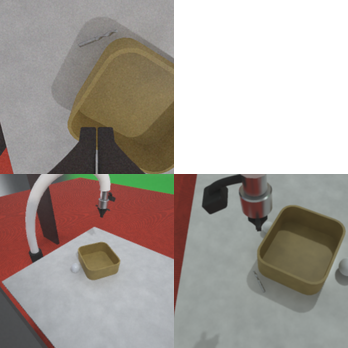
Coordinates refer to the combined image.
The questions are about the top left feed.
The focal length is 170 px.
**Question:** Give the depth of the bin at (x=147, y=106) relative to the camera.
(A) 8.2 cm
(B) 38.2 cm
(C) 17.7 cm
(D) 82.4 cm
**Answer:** B

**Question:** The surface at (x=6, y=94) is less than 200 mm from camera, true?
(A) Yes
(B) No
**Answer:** B

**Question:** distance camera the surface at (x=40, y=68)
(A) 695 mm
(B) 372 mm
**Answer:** B

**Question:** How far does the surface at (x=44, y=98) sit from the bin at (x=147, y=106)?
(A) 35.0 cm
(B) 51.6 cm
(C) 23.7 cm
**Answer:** C

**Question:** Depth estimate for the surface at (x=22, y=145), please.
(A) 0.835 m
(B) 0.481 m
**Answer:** B

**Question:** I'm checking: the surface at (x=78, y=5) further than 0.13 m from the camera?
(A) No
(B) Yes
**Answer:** B

